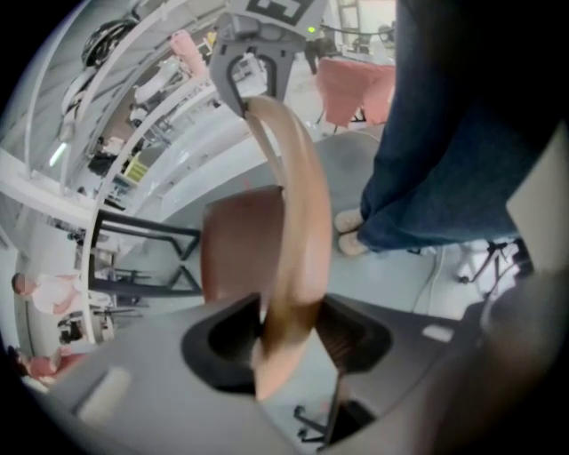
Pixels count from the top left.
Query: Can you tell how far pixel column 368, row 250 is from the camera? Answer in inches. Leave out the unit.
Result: 26.0
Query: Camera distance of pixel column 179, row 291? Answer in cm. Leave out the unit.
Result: 65.6
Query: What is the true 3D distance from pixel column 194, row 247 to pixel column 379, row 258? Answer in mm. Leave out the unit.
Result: 1282
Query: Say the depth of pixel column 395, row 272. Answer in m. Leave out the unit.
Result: 0.579
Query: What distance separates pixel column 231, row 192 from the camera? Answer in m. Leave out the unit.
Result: 1.000
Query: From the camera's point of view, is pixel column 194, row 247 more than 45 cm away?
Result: Yes
